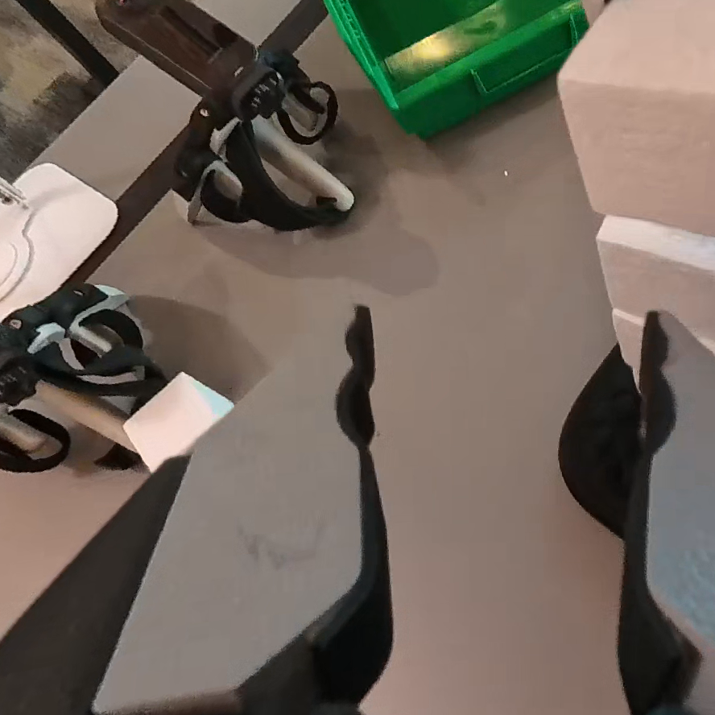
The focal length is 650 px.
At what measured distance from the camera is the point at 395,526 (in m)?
0.382

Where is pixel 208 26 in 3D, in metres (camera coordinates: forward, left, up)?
(0.444, 0.082, 0.205)

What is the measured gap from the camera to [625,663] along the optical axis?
7.2cm

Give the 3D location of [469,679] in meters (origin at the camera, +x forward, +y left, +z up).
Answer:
(0.324, -0.061, -0.166)

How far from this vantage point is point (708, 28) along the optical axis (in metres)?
0.141

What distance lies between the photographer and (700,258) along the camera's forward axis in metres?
0.183

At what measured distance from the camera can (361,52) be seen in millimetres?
462

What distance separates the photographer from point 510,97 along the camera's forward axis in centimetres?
49.3

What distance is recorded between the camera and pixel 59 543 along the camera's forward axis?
1.624 feet

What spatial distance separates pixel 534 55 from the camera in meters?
0.449

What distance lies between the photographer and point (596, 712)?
0.942 feet

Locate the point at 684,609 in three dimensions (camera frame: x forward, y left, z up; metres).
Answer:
(0.063, -0.036, -0.027)
